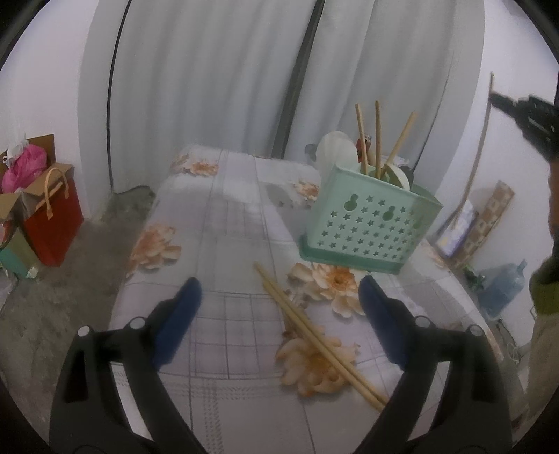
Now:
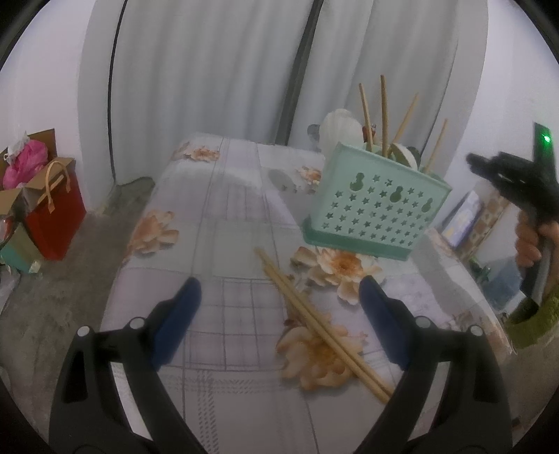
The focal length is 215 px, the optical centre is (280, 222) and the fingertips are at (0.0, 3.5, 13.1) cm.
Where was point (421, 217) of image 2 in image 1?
[413, 234]
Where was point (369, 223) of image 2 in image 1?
[362, 240]
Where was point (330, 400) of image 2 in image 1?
[326, 405]
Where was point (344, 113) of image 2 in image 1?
[341, 135]
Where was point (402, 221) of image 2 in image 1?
[394, 238]
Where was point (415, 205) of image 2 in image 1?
[407, 223]
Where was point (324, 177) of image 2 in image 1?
[320, 197]
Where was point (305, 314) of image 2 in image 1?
[301, 326]
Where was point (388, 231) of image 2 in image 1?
[381, 247]
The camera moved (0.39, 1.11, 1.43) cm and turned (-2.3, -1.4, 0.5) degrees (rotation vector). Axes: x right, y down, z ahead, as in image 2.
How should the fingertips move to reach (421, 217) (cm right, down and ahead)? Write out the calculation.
Same point in image 1: (413, 234)
Lens distortion: too large to triangulate
Estimated depth ≈ 26.1 cm
Right of the camera ≈ 20.2 cm
Down from the camera ≈ -0.7 cm
Offset = (right, down, depth) − fingertips = (20.2, -0.7, 26.1) − (0.0, 3.5, 13.1) = (20.2, -4.2, 13.0) cm
Between the fingers? no
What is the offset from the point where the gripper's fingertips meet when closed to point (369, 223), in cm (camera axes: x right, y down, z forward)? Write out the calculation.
Same point in image 1: (362, 240)
Lens distortion: small
With the camera's turn undone = (362, 240) rotated by (2.3, 1.4, -0.5) degrees = (368, 231)
Shift in y = 231 − 223 = 8 px, too small to triangulate
Estimated depth ≈ 27.3 cm
Right of the camera ≈ 11.9 cm
Down from the camera ≈ 0.1 cm
Offset = (right, down, depth) − fingertips = (11.9, 0.1, 27.3) − (0.0, 3.5, 13.1) = (11.9, -3.4, 14.2) cm
Between the fingers? no
